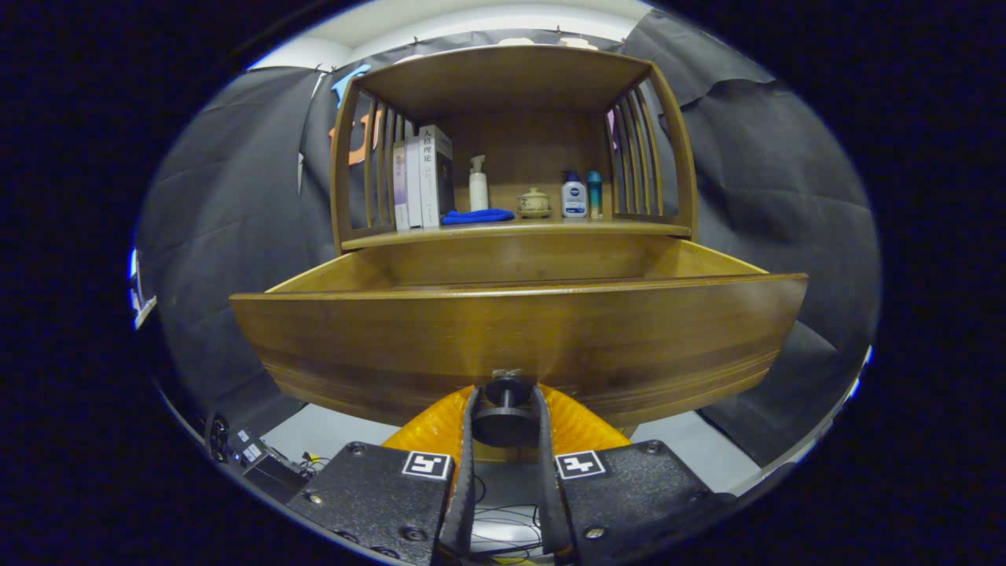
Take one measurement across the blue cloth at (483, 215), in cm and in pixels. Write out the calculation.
Physical span: about 15.0 cm
Edges: (445, 217), (513, 214)
Span in the image = sqrt((513 - 445)^2 + (217 - 214)^2) = 68 px
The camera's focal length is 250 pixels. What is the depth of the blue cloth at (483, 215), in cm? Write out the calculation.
Distance = focal length * physical span / span in the image = 250 * 15.0 / 68 = 55.1 cm
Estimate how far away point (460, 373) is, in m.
0.142
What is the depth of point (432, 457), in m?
0.062
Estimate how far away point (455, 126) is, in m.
0.571
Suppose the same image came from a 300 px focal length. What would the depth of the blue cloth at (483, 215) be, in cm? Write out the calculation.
Distance = focal length * physical span / span in the image = 300 * 15.0 / 68 = 66.2 cm
